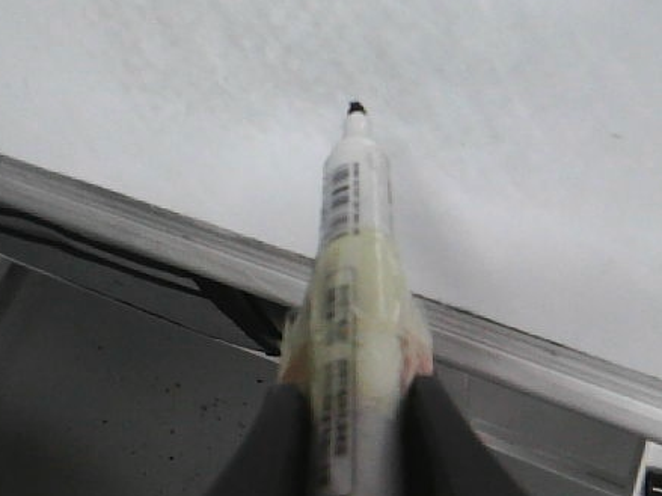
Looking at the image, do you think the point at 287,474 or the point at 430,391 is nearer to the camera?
the point at 287,474

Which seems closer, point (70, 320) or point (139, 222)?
point (139, 222)

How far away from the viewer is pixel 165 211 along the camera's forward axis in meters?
0.272

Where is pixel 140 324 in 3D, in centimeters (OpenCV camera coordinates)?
(-30.5, 12.3, 119.8)

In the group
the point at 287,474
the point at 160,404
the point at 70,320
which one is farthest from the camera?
the point at 70,320

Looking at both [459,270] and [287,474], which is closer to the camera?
[287,474]

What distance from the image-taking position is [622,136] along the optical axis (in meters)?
0.193

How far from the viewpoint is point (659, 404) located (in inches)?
8.76

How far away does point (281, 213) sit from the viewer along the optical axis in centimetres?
25.1

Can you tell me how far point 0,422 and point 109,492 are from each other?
0.221 m

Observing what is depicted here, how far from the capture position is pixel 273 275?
260 millimetres

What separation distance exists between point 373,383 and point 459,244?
0.125m

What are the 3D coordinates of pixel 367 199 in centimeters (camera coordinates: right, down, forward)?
(0.7, -0.9, 14.4)

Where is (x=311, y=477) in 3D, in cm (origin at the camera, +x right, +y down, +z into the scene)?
(-0.2, 2.8, 9.2)

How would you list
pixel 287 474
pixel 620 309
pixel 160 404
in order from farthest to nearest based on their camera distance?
pixel 160 404
pixel 620 309
pixel 287 474

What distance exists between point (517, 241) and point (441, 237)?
0.078ft

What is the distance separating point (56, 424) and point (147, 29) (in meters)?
1.050

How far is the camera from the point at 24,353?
121.6cm

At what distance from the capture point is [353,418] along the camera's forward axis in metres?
0.105

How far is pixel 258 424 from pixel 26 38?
210 millimetres

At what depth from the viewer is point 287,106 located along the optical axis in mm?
231

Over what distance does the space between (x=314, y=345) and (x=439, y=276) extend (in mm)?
121

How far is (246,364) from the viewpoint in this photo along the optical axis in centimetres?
114.5
